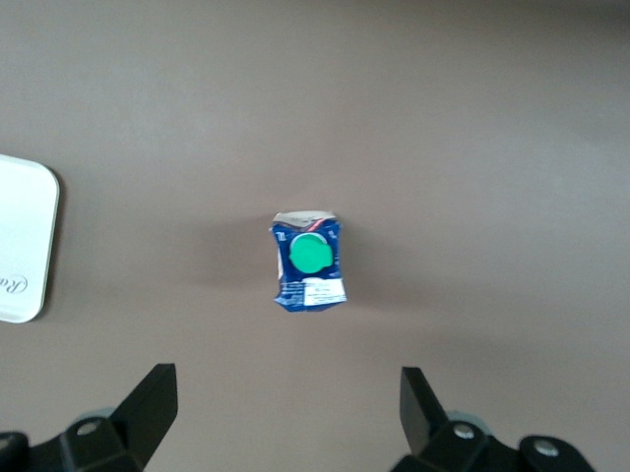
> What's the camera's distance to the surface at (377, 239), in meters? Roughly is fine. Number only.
0.52
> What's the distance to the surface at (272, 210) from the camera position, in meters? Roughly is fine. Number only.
0.52
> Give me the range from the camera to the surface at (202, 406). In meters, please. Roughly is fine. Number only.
0.55
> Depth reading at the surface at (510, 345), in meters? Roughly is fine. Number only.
0.55
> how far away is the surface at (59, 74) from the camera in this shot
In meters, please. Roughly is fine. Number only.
0.49
